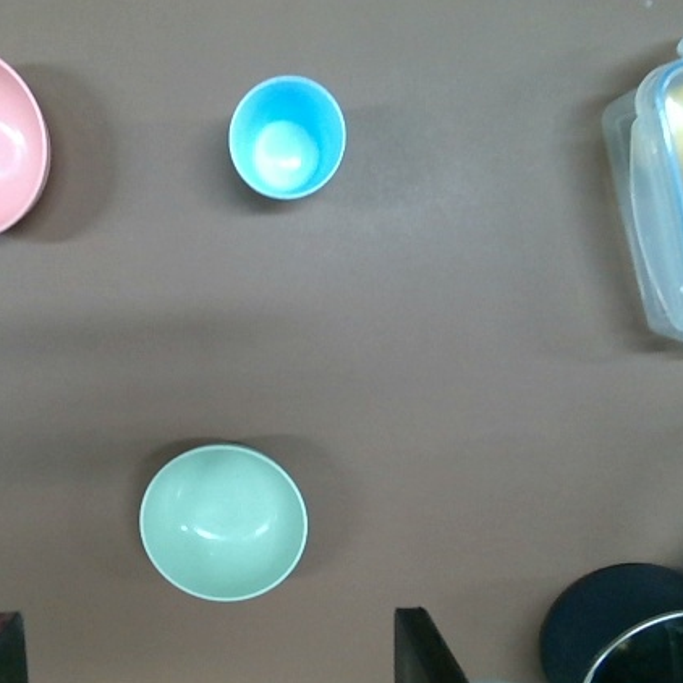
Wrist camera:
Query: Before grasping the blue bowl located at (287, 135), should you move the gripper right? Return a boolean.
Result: True
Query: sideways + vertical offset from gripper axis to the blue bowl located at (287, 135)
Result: Right: 40mm and up: 216mm.
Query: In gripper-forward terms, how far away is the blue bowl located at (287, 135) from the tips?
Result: ~338mm.
